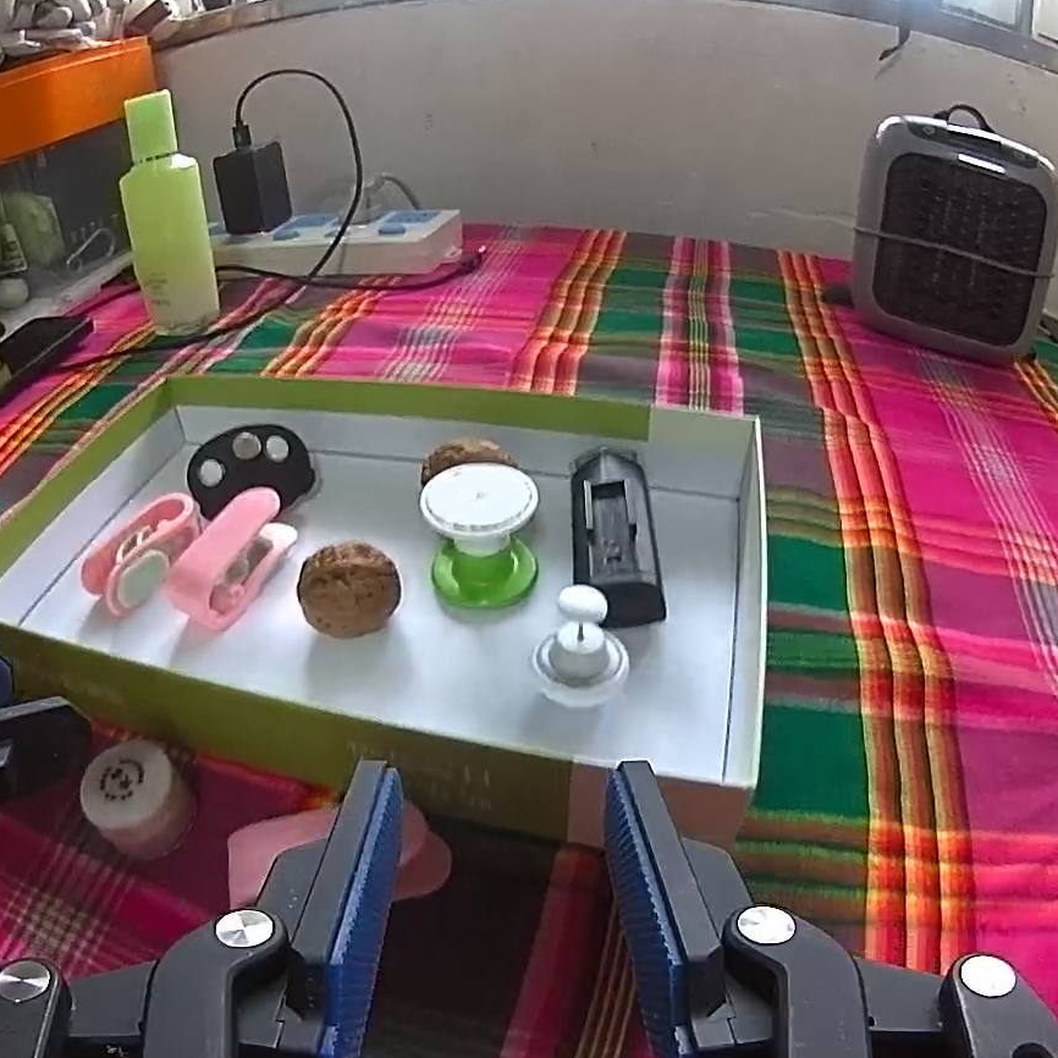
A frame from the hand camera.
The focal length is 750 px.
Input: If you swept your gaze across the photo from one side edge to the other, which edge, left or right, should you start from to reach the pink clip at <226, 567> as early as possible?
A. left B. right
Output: A
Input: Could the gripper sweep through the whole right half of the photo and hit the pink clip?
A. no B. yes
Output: A
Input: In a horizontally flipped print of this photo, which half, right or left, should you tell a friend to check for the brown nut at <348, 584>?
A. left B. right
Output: B
